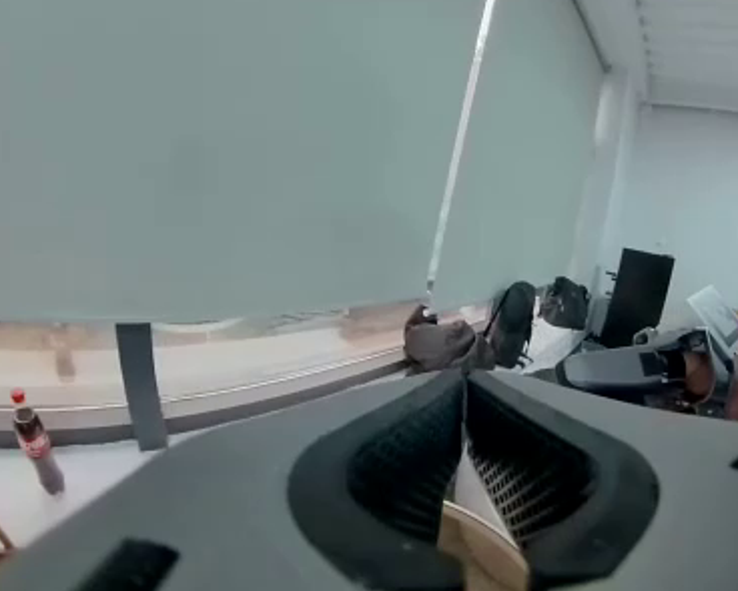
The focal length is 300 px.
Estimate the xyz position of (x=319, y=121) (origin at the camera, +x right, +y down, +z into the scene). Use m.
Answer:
(-0.128, -0.383, 0.626)

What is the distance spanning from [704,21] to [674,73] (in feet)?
2.964

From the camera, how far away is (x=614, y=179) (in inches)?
68.67

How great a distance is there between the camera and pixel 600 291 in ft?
7.765

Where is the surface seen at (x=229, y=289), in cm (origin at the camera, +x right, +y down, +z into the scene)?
(-29.7, -0.6, 66.0)

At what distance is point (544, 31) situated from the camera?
0.945 metres

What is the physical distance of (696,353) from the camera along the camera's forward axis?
0.158m

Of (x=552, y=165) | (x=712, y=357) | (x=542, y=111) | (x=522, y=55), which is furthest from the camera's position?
(x=552, y=165)

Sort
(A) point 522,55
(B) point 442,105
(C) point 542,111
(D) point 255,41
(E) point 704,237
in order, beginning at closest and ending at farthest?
(D) point 255,41 → (B) point 442,105 → (A) point 522,55 → (C) point 542,111 → (E) point 704,237

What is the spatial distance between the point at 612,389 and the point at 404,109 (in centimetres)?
81.2

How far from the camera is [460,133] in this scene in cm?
88.6

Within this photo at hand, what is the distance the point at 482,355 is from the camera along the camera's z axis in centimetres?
115.6

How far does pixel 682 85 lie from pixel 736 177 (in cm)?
114.8

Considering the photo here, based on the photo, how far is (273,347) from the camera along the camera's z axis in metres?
1.143

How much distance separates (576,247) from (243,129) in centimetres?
244.3

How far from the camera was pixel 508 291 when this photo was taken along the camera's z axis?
1.326m

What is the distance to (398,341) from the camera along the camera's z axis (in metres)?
1.381

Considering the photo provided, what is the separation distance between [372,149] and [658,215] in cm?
322.4

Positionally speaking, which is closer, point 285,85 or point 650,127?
point 285,85

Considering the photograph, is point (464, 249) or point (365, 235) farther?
point (464, 249)

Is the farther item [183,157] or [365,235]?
[365,235]

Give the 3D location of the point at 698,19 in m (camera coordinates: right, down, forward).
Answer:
(2.229, -1.895, 0.715)

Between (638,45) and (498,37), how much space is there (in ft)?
6.469
